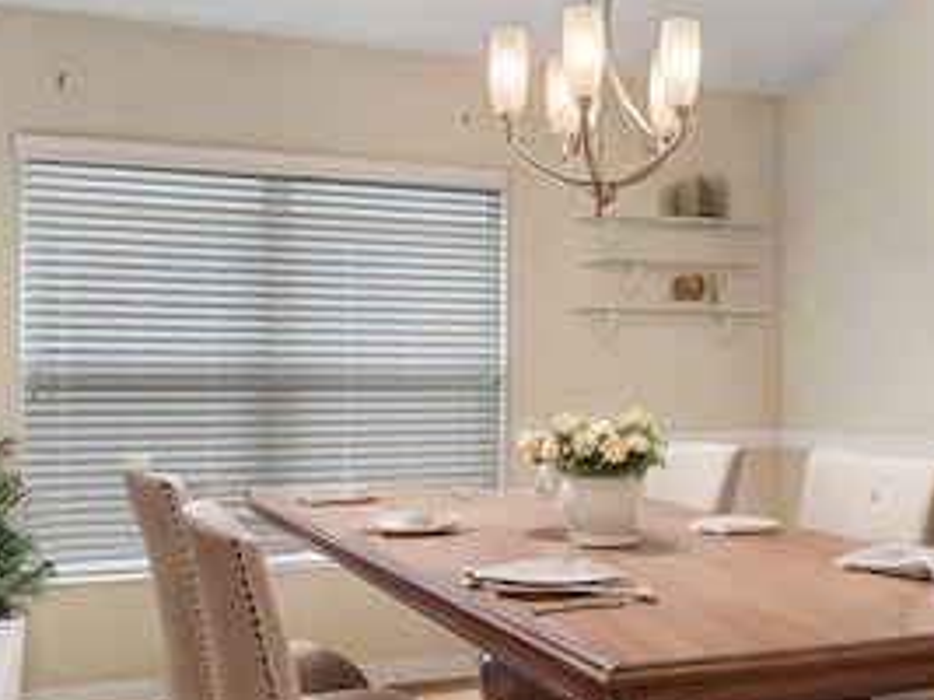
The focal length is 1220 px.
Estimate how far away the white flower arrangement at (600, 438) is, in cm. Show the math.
Opposite edges: (517, 446), (666, 442)
Physical span: about 31.3 cm
Apparent span = sqrt((666 - 517)^2 + (446 - 442)^2) = 149 px
Depth = focal length * physical span / apparent span = 1220 * 31.3 / 149 = 256.3 cm
